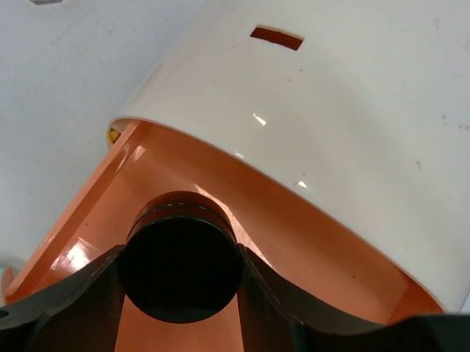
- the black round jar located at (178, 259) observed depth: 132 millimeters
